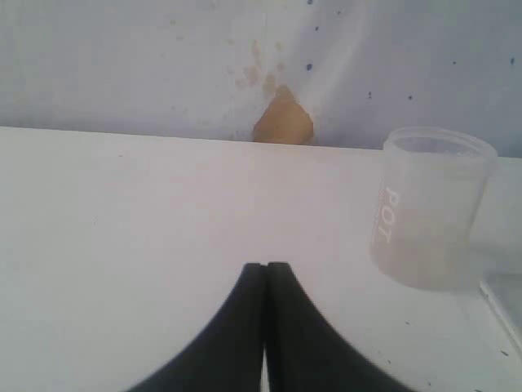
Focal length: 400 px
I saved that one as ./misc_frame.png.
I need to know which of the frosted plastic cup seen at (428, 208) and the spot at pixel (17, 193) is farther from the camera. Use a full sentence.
Between the frosted plastic cup seen at (428, 208) and the spot at pixel (17, 193), the greater distance from the camera belongs to the spot at pixel (17, 193).
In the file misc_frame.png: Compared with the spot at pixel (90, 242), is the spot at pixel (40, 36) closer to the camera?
no
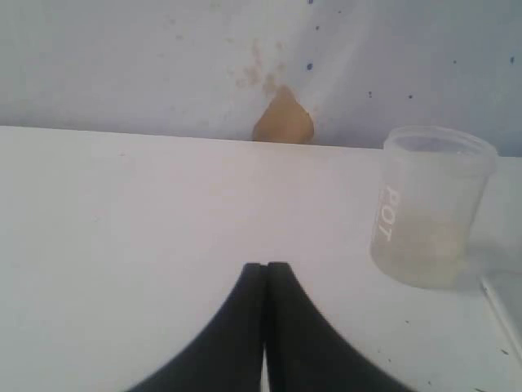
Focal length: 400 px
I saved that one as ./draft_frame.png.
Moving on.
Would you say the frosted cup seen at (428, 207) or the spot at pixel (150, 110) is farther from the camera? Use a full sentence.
Of the frosted cup seen at (428, 207) and the spot at pixel (150, 110), the more distant from the viewpoint is the spot at pixel (150, 110).
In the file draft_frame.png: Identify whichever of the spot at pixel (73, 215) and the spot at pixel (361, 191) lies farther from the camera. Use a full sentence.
Of the spot at pixel (73, 215) and the spot at pixel (361, 191), the more remote from the camera is the spot at pixel (361, 191).
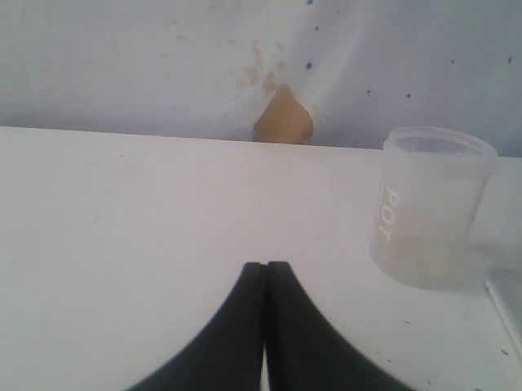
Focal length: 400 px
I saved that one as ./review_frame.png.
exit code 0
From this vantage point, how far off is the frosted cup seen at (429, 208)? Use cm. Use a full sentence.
The distance between the camera and the frosted cup seen at (429, 208) comes out to 36 cm.
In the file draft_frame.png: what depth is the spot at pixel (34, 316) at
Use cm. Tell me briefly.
The spot at pixel (34, 316) sits 35 cm from the camera.
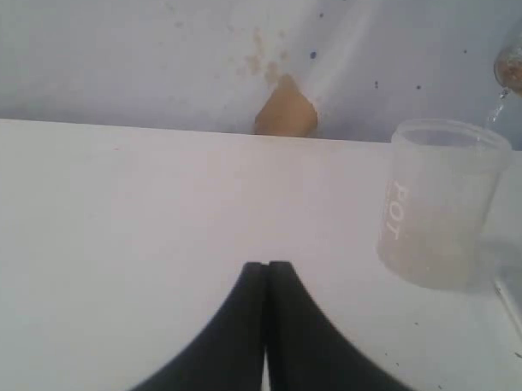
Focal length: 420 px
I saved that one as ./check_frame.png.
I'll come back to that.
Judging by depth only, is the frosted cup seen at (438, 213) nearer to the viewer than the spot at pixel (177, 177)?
yes
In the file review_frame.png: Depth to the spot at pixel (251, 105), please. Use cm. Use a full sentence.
From the lens, the spot at pixel (251, 105) is about 68 cm away.
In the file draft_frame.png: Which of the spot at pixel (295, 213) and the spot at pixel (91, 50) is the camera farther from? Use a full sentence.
Comparing the spot at pixel (295, 213) with the spot at pixel (91, 50), the object at greater depth is the spot at pixel (91, 50).
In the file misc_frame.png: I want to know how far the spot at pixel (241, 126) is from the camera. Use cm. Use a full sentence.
Measured from the camera, the spot at pixel (241, 126) is 70 cm away.
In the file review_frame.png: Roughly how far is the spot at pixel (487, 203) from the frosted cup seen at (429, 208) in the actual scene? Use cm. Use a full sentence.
In the real scene, the spot at pixel (487, 203) and the frosted cup seen at (429, 208) are separated by 22 cm, point to point.
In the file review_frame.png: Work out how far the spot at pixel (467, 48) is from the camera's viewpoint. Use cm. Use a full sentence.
The camera sees the spot at pixel (467, 48) at a depth of 61 cm.
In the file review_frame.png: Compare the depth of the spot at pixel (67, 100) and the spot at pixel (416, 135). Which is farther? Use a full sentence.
Comparing how far the spot at pixel (67, 100) and the spot at pixel (416, 135) are from the camera, the farther is the spot at pixel (67, 100).
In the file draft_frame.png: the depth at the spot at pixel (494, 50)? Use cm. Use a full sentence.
The distance between the lens and the spot at pixel (494, 50) is 60 cm.
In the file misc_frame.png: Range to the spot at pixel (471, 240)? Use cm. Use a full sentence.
The z-distance from the camera to the spot at pixel (471, 240) is 46 cm.
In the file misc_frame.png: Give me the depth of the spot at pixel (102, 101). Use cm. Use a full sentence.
Seen from the camera, the spot at pixel (102, 101) lies at a depth of 69 cm.
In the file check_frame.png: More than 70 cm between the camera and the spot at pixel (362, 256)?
no
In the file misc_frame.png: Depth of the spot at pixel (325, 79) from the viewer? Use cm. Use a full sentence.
Seen from the camera, the spot at pixel (325, 79) lies at a depth of 65 cm.
